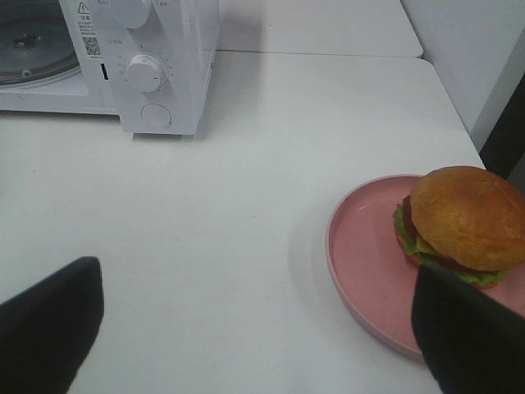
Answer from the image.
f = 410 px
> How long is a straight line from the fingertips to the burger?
It measures 26.0 cm.
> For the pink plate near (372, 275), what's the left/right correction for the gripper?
Looks like 10.8 cm right.
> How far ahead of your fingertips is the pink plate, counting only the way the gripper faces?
Around 22.6 cm forward.
